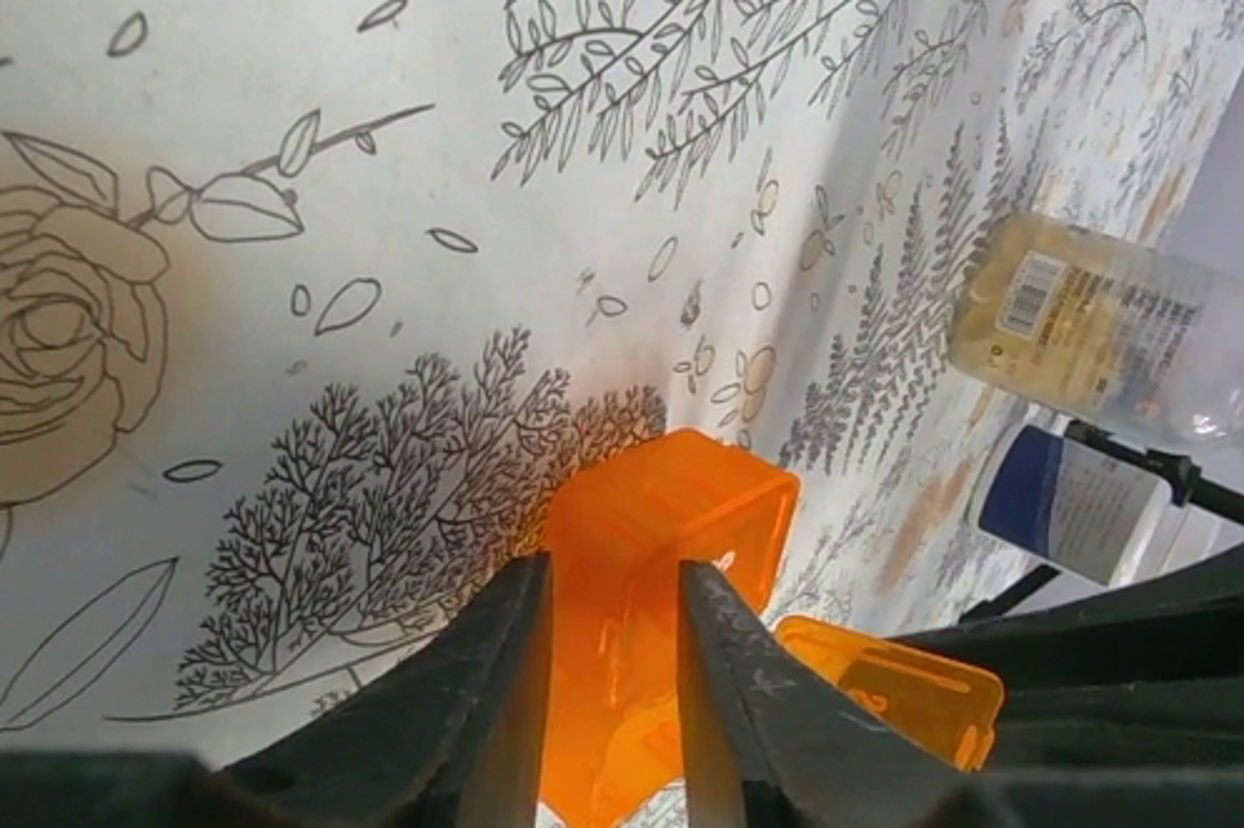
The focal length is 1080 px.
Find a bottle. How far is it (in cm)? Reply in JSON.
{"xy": [1115, 331], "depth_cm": 28.1}
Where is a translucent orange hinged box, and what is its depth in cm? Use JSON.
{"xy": [682, 501], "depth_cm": 15.4}
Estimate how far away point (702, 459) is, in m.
0.17
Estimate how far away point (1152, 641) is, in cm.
21.3
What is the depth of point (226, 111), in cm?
8.8
